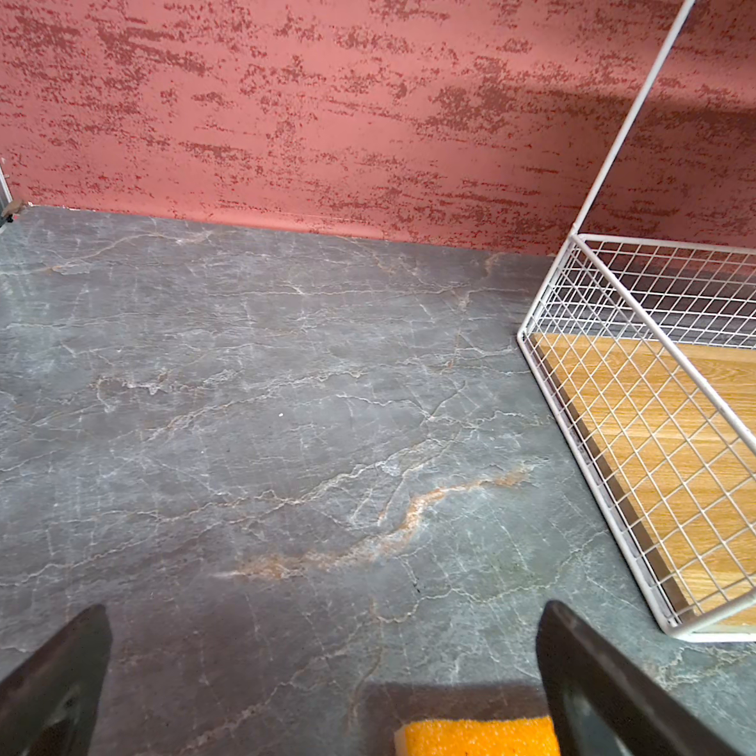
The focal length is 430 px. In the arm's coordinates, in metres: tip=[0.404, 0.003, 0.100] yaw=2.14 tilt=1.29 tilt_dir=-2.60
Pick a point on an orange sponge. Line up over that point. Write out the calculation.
Orange sponge: pixel (431, 742)
Going straight down, the gripper lands at: (292, 732)
Gap right in the image ~ 0.044 m
Gap up in the image ~ -0.005 m
Image right, in the arm's axes = (cos(yaw), sin(yaw)) = (cos(2.14), sin(2.14)) = (-0.539, 0.842)
Image up, in the arm's axes = (-sin(yaw), cos(yaw)) = (-0.842, -0.539)
Move = gap right * image right + gap up * image up = 0.044 * (-0.539, 0.842) + (-0.005) * (-0.842, -0.539) = (-0.020, 0.040) m
New position = tip + move = (0.404, 0.003) + (-0.020, 0.040) = (0.384, 0.043) m
Distance to move = sqrt((-0.020)**2 + 0.040**2) = 0.045 m
Lined up before moving (within 0.02 m)? 0.045 >= 0.02, so no
